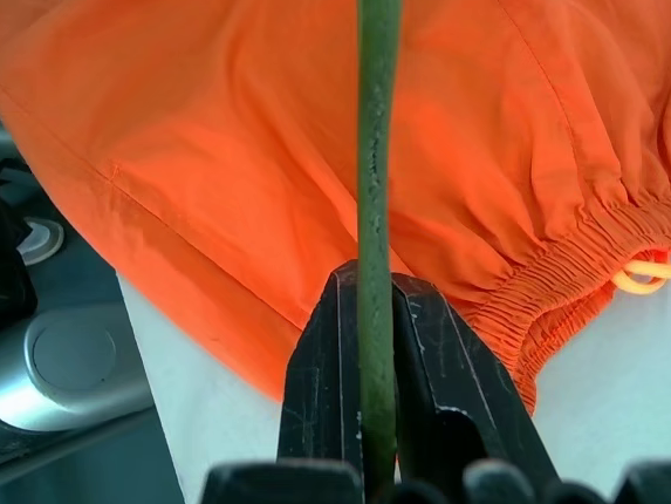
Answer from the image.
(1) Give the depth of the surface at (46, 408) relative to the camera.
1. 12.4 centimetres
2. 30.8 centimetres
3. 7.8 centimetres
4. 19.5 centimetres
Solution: 2
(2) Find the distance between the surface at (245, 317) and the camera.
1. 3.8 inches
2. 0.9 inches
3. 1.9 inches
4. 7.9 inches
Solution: 4
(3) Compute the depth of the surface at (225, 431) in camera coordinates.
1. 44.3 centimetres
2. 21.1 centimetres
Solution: 2
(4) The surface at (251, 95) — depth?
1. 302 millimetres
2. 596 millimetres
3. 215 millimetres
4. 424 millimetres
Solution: 3
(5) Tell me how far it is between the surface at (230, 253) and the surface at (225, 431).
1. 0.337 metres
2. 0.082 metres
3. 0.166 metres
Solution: 2
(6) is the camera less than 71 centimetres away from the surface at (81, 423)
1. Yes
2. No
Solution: 1
